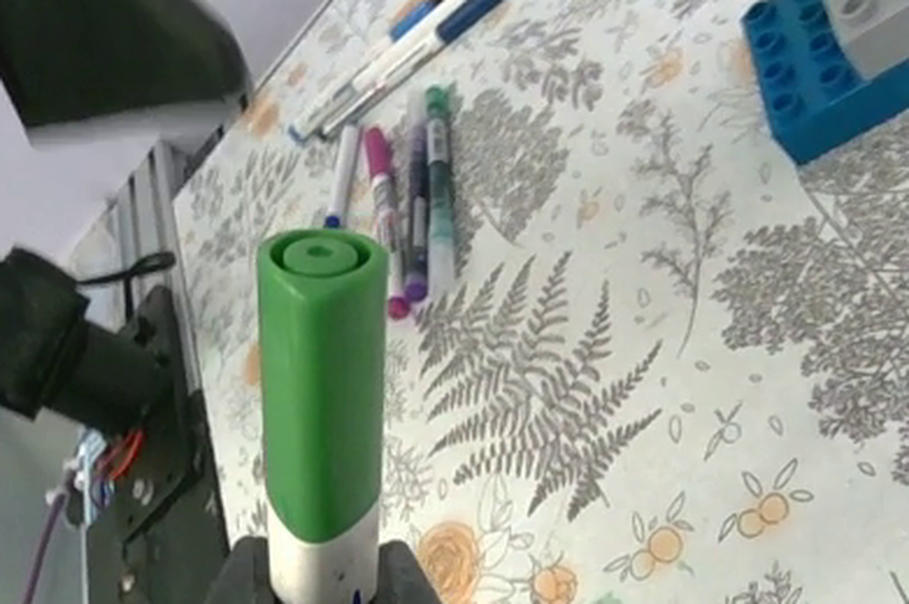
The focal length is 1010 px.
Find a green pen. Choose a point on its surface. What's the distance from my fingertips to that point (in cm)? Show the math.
Where the fingertips would meet: at (327, 556), depth ≈ 14.9 cm
Green pen: at (319, 268), depth ≈ 9.1 cm
Forward = object depth - fingertip depth = 9.1 - 14.9 = -5.8 cm
Right of the fingertips ≈ 0.0 cm
Down from the fingertips ≈ -3.3 cm
Distance = sqrt(forward^2 + right^2 + down^2) = sqrt((-5.8)^2 + 0.0^2 + (-3.3)^2) = 6.7 cm
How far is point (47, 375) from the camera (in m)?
0.582
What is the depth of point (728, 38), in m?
0.393
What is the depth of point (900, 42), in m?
0.298
